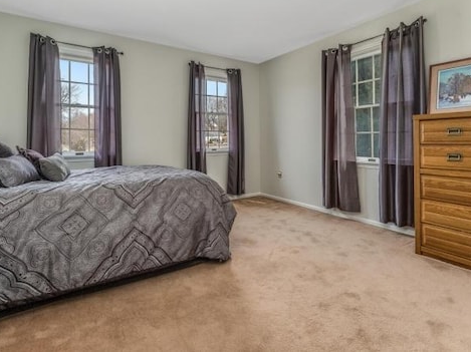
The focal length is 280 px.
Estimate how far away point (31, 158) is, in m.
2.336
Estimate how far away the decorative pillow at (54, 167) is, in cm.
219.7
